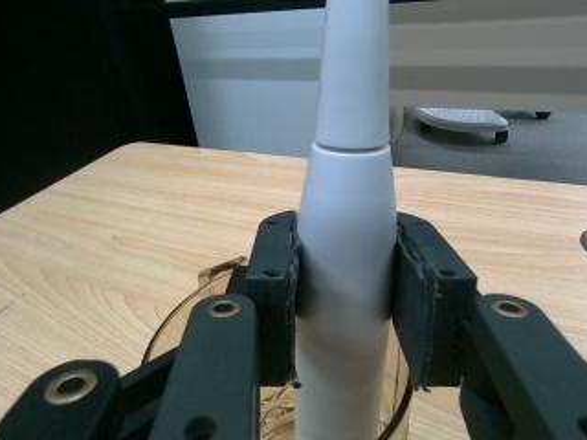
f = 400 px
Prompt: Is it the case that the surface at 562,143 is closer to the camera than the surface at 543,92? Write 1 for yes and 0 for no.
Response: 0

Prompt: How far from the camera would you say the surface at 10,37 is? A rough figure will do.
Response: 1080 millimeters

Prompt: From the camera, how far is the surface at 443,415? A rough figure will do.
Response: 189 millimeters

